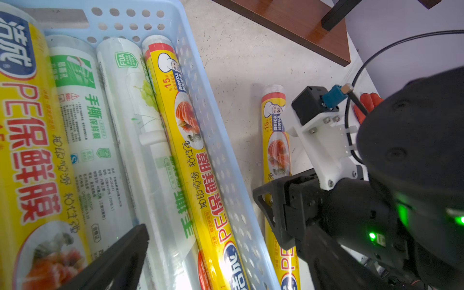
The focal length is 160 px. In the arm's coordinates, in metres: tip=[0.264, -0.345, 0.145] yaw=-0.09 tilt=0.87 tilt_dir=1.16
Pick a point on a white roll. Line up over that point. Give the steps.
White roll: pixel (144, 146)
Where the gripper would land: (201, 221)
Error right in the image ≈ -0.062 m
Error up in the image ≈ 0.069 m
Image right, in the arm's axes = (cos(yaw), sin(yaw)) = (cos(-0.09), sin(-0.09)) = (0.996, -0.090)
Image up, in the arm's axes = (-sin(yaw), cos(yaw)) = (0.090, 0.996)
Move = error right × image right + error up × image up = -0.062 × (0.996, -0.090) + 0.069 × (0.090, 0.996) = (-0.056, 0.074) m
Target = tip + move = (0.264, -0.345) + (-0.056, 0.074) = (0.208, -0.271) m
Length of the move = √((-0.056)² + 0.074²) = 0.093 m
Lined up to begin with (within 0.02 m)? 0.093 ≥ 0.02, so no
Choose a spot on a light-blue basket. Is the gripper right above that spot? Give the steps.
Light-blue basket: pixel (133, 19)
Where the gripper would land: (201, 221)
Error right in the image ≈ -0.090 m
Error up in the image ≈ 0.196 m
Image right, in the arm's axes = (cos(yaw), sin(yaw)) = (cos(-0.09), sin(-0.09)) = (0.996, -0.090)
Image up, in the arm's axes = (-sin(yaw), cos(yaw)) = (0.090, 0.996)
Move = error right × image right + error up × image up = -0.090 × (0.996, -0.090) + 0.196 × (0.090, 0.996) = (-0.072, 0.203) m
Target = tip + move = (0.264, -0.345) + (-0.072, 0.203) = (0.192, -0.142) m
Length of the move = √((-0.072)² + 0.203²) = 0.215 m
Lined up (within 0.02 m)? 0.215 ≥ 0.02, so no
